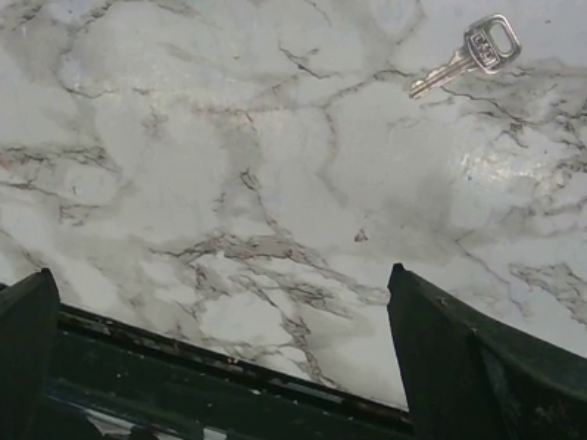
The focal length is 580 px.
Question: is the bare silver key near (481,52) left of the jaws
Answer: No

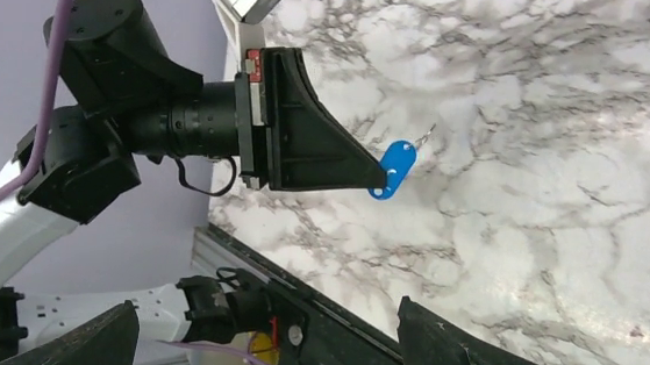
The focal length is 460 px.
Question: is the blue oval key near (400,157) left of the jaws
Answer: No

